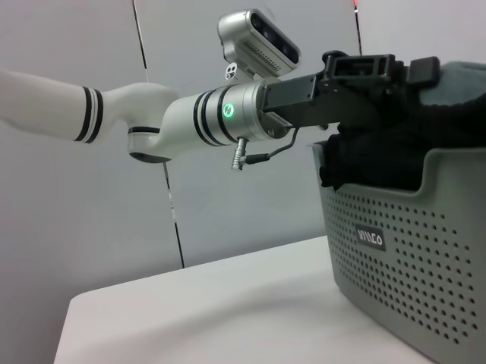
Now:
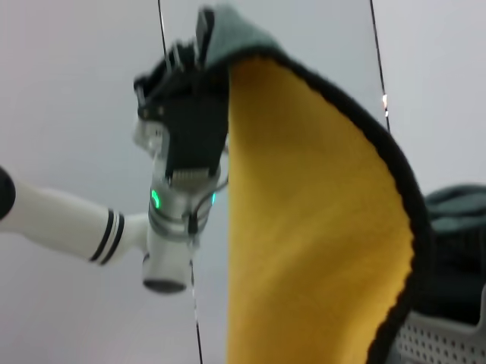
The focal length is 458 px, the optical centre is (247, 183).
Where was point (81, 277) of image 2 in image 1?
[58, 179]
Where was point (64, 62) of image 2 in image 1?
out of view
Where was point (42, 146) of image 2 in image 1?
[2, 47]
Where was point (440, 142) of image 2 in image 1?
[405, 33]
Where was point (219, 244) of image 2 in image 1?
hidden
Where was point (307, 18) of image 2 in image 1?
out of view
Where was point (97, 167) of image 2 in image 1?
[61, 68]
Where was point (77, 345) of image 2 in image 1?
[61, 241]
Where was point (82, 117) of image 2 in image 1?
[39, 15]
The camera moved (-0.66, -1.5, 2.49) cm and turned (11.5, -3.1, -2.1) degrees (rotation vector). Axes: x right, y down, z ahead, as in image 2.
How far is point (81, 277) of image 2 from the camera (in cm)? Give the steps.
Same point in image 1: (58, 179)
Lens distortion: small
Without the rotation = (58, 179) rotated by (-11.5, 3.1, 2.1) degrees = (82, 265)
Parallax in y = 265 - 277 = -12 px
Pixels from centre = 265 - 183 = 82 px
Depth = (focal length * move down - pixels from centre * move ahead) / parallax = (458 * (-1.5) - 82 * 2.49) / (-12) = (-687 - 204.18) / (-12) = -891.18 / (-12) = 74.3 cm
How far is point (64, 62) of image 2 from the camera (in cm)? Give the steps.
Same point in image 1: out of view, so can't triangulate
Depth: about 76.2 cm
